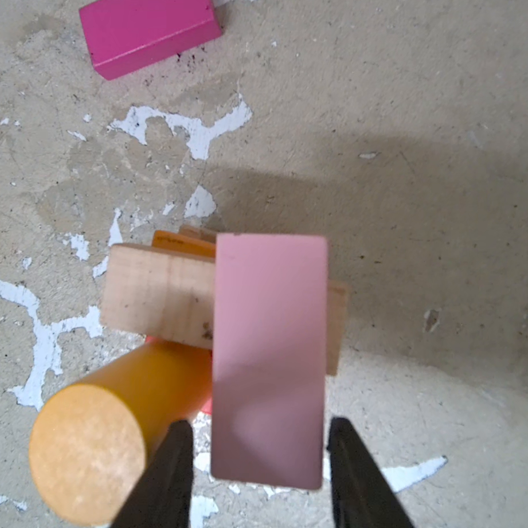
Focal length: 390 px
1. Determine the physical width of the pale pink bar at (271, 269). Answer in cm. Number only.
2.8
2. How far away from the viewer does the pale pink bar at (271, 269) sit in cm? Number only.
9.7
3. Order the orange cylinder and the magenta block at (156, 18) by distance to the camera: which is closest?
orange cylinder
